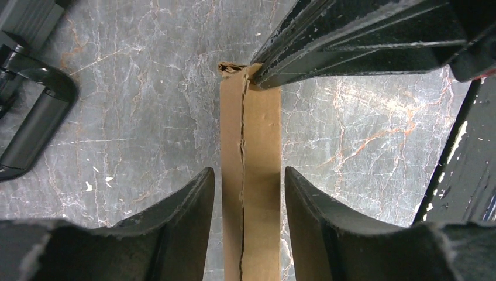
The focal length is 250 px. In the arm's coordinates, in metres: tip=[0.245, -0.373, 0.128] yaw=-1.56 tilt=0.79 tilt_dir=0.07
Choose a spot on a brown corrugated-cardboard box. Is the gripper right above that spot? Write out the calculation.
Brown corrugated-cardboard box: at (250, 105)
Going straight down, the gripper lands at: (248, 172)
Offset right in the image ≈ 0.002 m
Offset up in the image ≈ 0.039 m
Image right, in the arm's axes = (cos(yaw), sin(yaw)) = (cos(-1.56), sin(-1.56)) = (0.011, -1.000)
Image up, in the arm's axes = (-sin(yaw), cos(yaw)) = (1.000, 0.011)
Move = offset right × image right + offset up × image up = 0.002 × (0.011, -1.000) + 0.039 × (1.000, 0.011) = (0.039, -0.002) m
Target = tip + move = (0.245, -0.373) + (0.039, -0.002) = (0.284, -0.375) m
Length of the move = √(0.039² + (-0.002)²) = 0.039 m
Lined up (within 0.02 m)? 0.039 ≥ 0.02, so no
